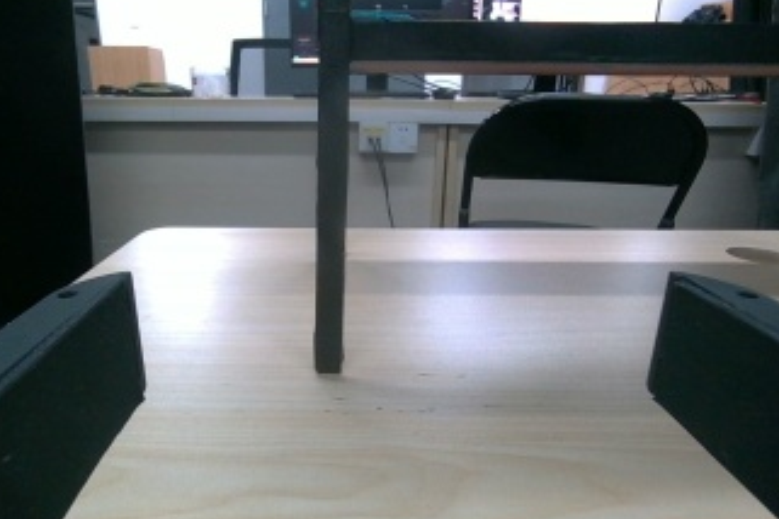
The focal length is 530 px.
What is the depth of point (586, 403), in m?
0.267
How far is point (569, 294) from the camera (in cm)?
40.6
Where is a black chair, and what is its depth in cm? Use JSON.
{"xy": [586, 161], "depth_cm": 97.8}
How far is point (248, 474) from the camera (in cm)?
21.7
